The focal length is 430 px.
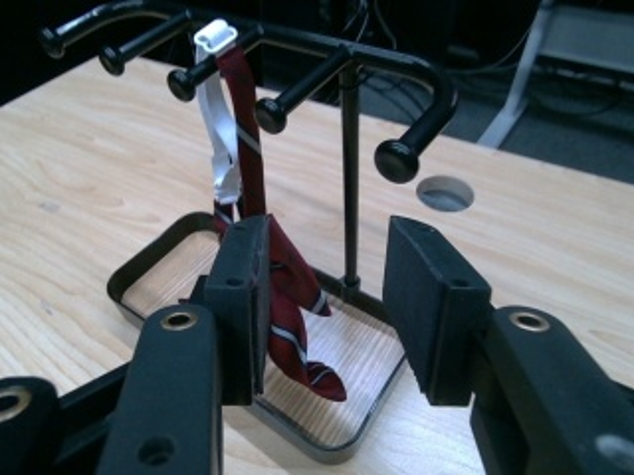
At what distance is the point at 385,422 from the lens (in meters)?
0.254

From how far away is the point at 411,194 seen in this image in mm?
389

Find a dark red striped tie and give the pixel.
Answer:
(256,149)

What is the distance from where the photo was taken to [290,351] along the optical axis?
0.225 m

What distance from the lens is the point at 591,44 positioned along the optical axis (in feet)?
4.416

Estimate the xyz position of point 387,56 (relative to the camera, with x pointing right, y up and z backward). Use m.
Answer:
(0.026, 0.067, -0.160)

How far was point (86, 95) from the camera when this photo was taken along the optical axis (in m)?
0.543

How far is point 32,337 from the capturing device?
11.75 inches

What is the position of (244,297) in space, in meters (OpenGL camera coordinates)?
(-0.012, -0.010, -0.073)

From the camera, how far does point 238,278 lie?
0.075 meters

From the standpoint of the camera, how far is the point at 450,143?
0.441 m

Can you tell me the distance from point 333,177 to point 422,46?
4.708 feet

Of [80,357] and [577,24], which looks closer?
[80,357]

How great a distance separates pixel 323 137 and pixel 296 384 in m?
0.277

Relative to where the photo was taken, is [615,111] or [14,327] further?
[615,111]

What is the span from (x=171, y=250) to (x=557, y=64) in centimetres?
191.8

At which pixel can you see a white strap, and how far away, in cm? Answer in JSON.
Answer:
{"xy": [216, 149], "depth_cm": 22.1}

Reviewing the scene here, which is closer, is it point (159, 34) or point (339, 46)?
point (339, 46)

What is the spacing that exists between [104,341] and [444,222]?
279 millimetres
